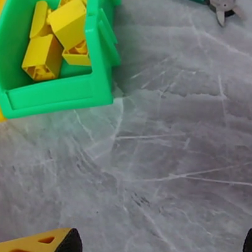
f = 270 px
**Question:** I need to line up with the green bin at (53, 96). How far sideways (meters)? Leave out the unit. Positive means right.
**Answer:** -0.097

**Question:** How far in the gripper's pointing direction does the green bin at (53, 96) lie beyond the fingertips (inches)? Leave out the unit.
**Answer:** 5.7

